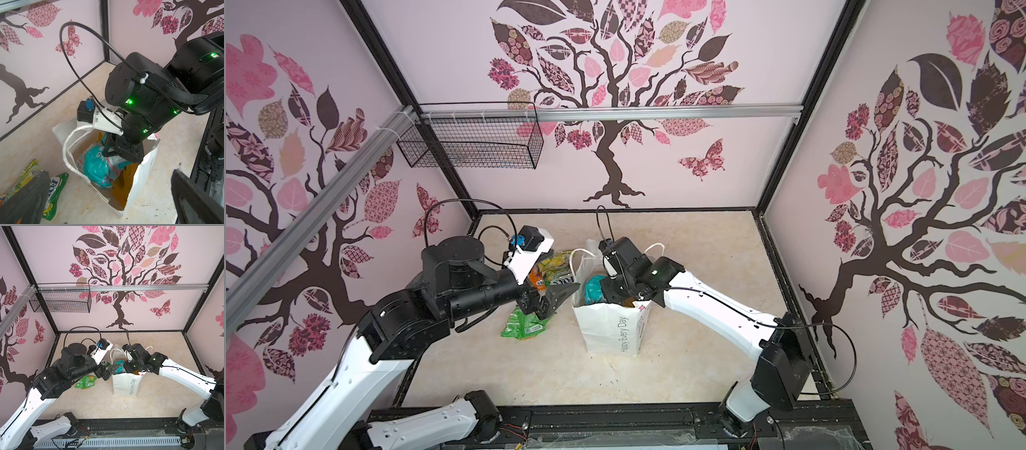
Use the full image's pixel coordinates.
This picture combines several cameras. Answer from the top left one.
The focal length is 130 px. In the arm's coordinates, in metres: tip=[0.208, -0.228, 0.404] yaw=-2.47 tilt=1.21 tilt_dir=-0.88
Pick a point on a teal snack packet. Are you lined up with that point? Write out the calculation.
Teal snack packet: pixel (96, 166)
Spot straight below the gripper: (116, 217)
Error right in the picture ≈ -0.040 m
Error up in the picture ≈ 0.075 m
Picture right, in the arm's axes = (cos(yaw), sin(yaw)) = (cos(-2.47), sin(-2.47)) = (-0.783, -0.622)
Picture up, in the arm's axes = (-sin(yaw), cos(yaw)) = (0.622, -0.783)
Move = error right * picture right + error up * picture up = -0.040 * (-0.783, -0.622) + 0.075 * (0.622, -0.783) = (0.078, -0.034) m
Target = tip + move = (0.208, -0.228) + (0.078, -0.034) = (0.286, -0.262) m
Distance to move = sqrt(0.078^2 + (-0.034)^2) = 0.085 m
Lined up (within 0.02 m)? 0.085 >= 0.02, so no
